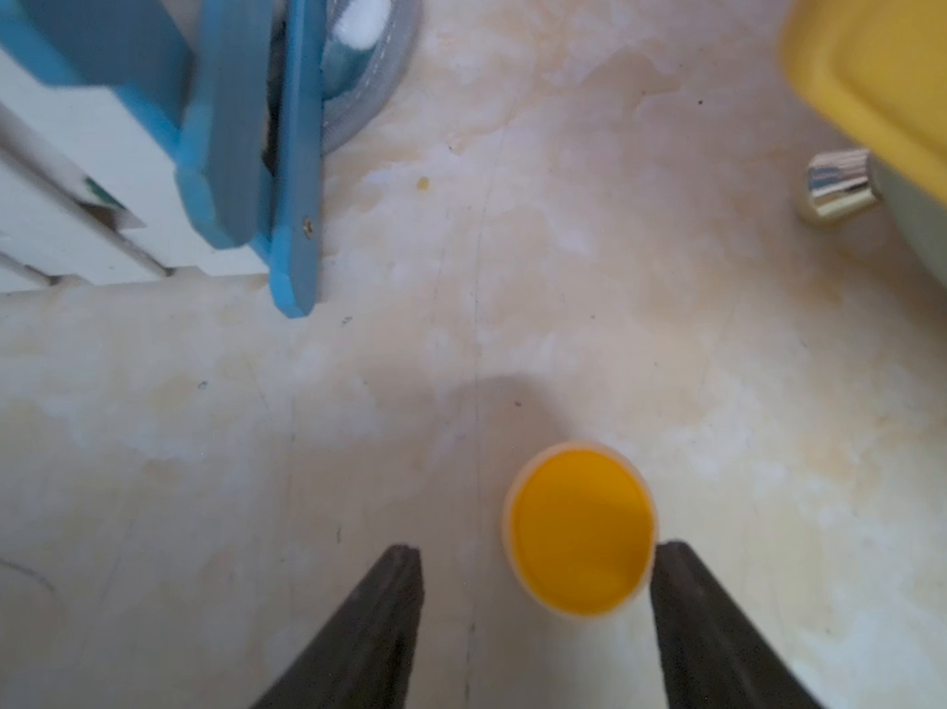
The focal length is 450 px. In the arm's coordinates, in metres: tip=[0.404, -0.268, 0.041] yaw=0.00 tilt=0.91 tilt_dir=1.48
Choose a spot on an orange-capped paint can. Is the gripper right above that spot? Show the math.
Orange-capped paint can: at (581, 530)
Where the gripper would land: (532, 570)
Gap right in the picture ≈ 0.009 m
Gap up in the picture ≈ 0.007 m
Picture right, in the arm's axes = (cos(yaw), sin(yaw)) = (cos(0.00), sin(0.00)) = (1.000, 0.000)
Picture up, in the arm's axes = (-sin(yaw), cos(yaw)) = (0.000, 1.000)
Move = gap right × picture right + gap up × picture up = 0.009 × (1.000, 0.000) + 0.007 × (0.000, 1.000) = (0.009, 0.007) m
Target = tip + move = (0.404, -0.268) + (0.009, 0.007) = (0.413, -0.261) m
Distance to move = √(0.009² + 0.007²) = 0.011 m
Lined up (within 0.02 m)? 0.011 < 0.02, so yes
